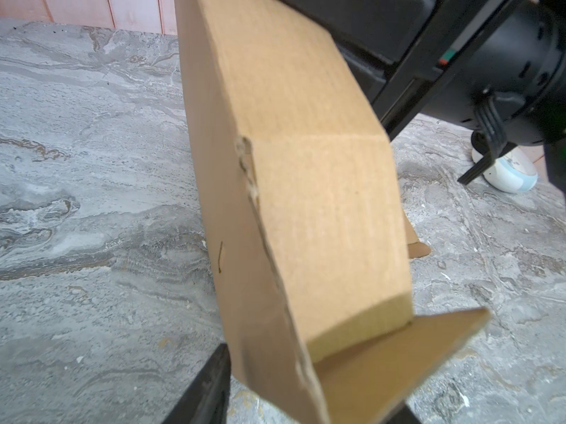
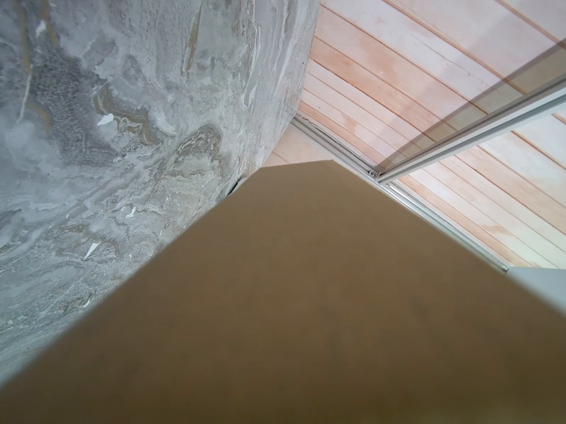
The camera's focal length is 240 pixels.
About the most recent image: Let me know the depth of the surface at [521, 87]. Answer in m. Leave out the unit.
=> 0.380
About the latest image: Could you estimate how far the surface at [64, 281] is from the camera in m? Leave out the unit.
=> 0.229
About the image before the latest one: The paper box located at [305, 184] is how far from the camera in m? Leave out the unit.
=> 0.059
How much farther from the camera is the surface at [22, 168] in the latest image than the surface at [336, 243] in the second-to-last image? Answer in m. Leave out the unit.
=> 0.083
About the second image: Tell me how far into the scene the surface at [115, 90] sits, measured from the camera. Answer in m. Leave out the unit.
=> 0.169
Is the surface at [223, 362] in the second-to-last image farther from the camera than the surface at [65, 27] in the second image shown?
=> no
